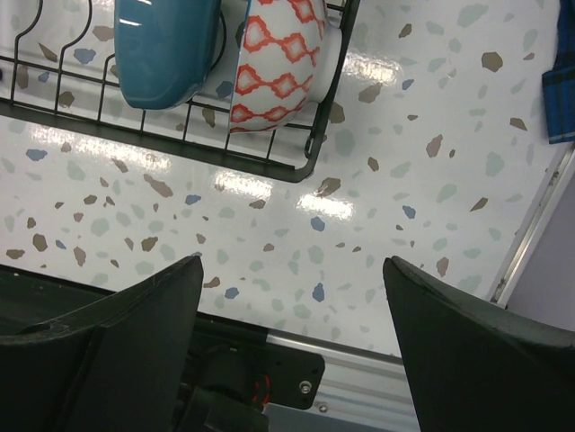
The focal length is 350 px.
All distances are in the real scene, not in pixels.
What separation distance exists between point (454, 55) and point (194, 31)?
0.697ft

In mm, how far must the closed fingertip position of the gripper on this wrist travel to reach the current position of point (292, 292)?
219

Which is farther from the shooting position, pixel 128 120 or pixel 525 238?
pixel 525 238

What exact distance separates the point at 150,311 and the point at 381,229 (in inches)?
10.70

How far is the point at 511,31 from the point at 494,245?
188 mm

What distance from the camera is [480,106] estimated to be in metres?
0.302

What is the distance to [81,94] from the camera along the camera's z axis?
0.305 m

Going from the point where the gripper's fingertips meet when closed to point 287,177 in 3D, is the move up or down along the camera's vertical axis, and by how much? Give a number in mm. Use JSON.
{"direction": "up", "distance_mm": 50}

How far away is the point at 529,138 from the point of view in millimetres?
309

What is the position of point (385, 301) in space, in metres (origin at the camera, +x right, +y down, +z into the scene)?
(0.094, 0.083, 0.363)

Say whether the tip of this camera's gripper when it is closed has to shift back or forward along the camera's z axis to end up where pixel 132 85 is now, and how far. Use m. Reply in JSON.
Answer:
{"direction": "forward", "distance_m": 0.053}

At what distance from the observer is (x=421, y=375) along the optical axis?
4.15 inches

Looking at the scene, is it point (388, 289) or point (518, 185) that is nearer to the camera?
point (388, 289)

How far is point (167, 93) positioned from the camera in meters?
0.215

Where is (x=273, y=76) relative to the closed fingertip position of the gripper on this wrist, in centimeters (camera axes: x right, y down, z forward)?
(-1.0, -9.7, 4.3)

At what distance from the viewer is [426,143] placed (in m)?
0.313

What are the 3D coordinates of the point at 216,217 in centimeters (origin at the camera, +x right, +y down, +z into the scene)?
(-7.5, -0.4, 33.8)

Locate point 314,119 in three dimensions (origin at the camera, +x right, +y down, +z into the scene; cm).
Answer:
(1.6, -8.2, 28.3)

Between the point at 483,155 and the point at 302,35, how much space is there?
0.696 feet

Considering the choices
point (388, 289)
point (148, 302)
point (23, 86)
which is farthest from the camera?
point (23, 86)

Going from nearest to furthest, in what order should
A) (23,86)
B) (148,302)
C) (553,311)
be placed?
(148,302)
(23,86)
(553,311)

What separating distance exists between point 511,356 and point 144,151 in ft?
1.061

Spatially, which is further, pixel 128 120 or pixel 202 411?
pixel 128 120

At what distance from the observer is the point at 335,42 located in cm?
21.6

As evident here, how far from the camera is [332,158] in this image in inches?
12.55

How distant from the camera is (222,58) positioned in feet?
0.963

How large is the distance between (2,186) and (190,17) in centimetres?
27.5
